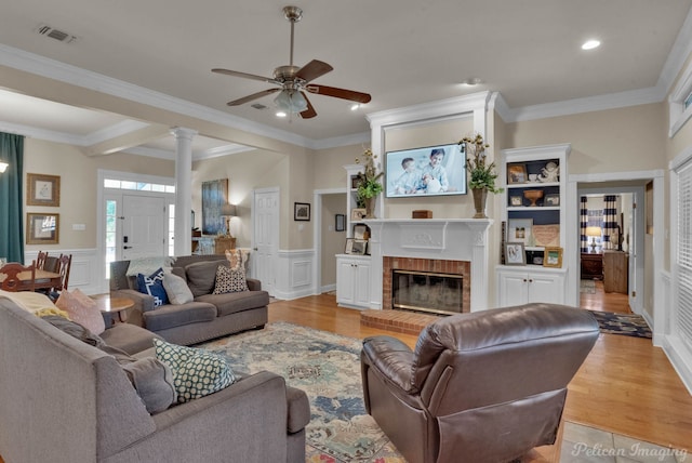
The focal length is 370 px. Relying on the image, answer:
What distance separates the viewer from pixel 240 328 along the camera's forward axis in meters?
4.46

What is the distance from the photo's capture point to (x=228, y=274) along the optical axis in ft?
15.4

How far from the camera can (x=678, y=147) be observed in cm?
367

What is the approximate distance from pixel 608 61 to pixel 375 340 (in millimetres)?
3654

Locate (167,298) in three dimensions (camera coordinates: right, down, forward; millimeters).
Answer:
(-1976, 734, 4113)

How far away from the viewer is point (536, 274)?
4.64 metres

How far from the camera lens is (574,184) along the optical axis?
4828 millimetres

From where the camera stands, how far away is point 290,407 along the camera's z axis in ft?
5.82

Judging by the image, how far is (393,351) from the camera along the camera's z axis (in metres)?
2.27

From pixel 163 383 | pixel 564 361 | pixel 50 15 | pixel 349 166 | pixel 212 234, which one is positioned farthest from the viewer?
pixel 212 234

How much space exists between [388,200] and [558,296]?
2.52 m

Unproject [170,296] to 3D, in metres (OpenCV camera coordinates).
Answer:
(-1.93, 0.72, 4.08)

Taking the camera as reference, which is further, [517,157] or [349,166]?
[349,166]

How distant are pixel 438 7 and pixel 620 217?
8.99m

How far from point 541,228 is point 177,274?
469 cm

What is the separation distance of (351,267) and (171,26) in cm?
411

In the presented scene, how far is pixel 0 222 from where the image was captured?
233 inches

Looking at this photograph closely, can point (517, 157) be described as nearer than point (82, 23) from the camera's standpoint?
No

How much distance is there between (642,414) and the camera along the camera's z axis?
2680 millimetres

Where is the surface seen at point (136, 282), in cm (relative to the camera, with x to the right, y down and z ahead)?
(-228, 56, 405)

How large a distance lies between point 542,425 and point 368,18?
306 centimetres

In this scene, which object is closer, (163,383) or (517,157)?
(163,383)

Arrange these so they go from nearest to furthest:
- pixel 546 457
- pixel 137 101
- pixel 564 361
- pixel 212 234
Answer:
pixel 564 361
pixel 546 457
pixel 137 101
pixel 212 234
